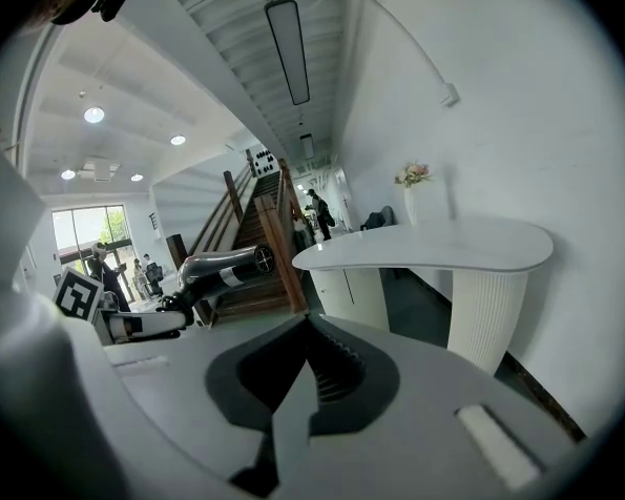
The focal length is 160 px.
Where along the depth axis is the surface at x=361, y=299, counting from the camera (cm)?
82.5 cm
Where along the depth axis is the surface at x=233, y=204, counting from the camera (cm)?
339.6 cm
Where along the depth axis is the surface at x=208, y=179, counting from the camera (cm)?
269.3 cm
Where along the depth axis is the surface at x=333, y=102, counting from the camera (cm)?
191.5 cm
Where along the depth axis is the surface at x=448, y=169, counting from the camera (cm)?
66.2 cm
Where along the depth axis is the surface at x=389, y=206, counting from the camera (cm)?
164.2 cm
